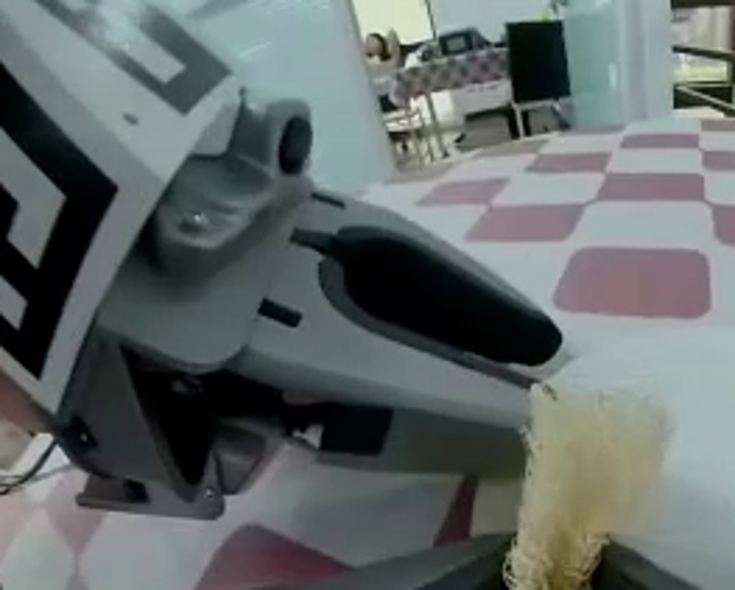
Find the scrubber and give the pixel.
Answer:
(574, 535)

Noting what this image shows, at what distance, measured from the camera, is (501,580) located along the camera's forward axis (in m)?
0.082

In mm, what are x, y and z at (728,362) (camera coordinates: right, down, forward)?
(136, 26, 120)

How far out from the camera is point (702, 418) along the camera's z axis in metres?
0.111

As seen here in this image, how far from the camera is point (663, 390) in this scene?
127 millimetres

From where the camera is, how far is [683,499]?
10.0 cm

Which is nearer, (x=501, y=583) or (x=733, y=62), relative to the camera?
(x=501, y=583)

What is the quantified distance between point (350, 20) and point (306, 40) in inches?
6.38

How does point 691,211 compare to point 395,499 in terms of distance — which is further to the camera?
point 691,211

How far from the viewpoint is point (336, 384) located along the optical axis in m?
0.102

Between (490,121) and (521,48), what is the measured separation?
1474 millimetres

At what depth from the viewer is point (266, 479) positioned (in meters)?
0.188

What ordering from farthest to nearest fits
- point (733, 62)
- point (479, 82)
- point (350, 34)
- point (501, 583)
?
point (479, 82) > point (350, 34) > point (733, 62) > point (501, 583)

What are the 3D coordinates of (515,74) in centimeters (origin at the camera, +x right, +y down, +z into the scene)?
(70.7, -121.9, 207.1)

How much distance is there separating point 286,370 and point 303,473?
0.328 ft

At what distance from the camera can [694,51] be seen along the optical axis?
1002 millimetres

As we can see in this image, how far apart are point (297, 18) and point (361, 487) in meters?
1.557

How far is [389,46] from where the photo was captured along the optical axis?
326.2cm
